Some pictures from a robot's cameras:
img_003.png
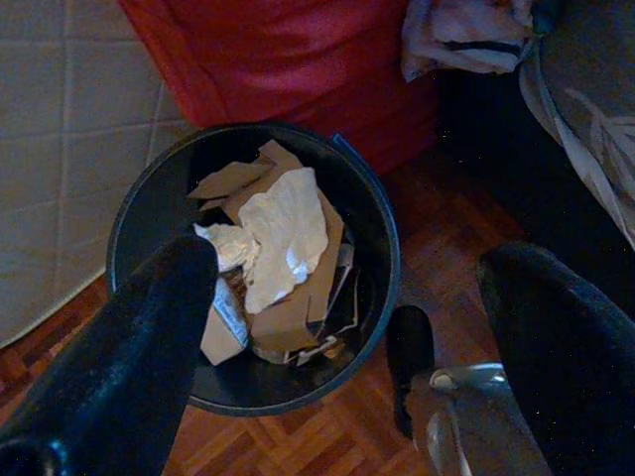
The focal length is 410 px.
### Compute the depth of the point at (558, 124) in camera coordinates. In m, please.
0.363 metres

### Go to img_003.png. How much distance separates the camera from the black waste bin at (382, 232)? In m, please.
0.358 metres

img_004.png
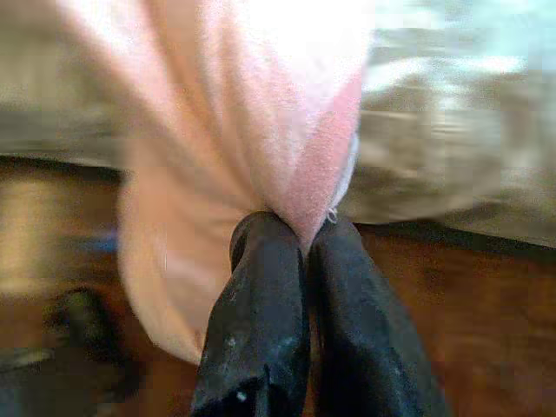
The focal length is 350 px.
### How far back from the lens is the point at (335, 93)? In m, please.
0.075 metres

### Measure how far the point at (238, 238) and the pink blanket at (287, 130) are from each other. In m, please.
0.025 metres

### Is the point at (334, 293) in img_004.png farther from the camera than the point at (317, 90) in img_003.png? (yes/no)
no

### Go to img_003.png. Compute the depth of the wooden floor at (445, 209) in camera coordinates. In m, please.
0.622 metres

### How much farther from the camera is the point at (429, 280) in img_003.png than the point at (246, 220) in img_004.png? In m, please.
0.537 metres

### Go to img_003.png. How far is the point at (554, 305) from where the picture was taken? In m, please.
0.074 metres

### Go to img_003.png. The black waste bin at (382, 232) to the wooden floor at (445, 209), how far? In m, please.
0.300 metres

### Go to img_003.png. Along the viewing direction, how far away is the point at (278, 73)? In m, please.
0.289 metres

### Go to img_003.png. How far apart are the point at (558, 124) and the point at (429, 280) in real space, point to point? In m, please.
0.303 metres

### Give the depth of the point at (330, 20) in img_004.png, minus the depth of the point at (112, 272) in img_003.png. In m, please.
-0.260 metres

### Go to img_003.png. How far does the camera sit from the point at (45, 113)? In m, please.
0.306 metres

